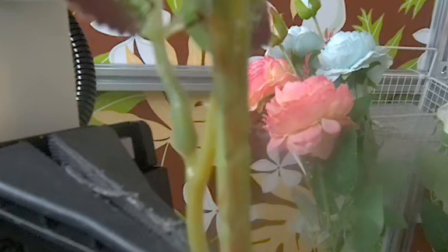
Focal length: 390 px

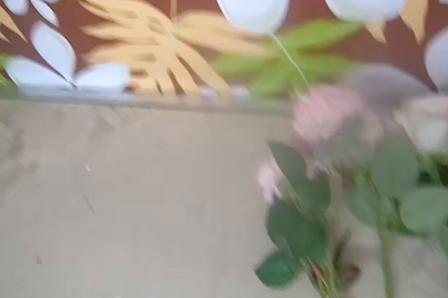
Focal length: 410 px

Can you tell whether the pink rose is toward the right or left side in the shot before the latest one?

Right.

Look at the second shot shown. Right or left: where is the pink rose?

Right.

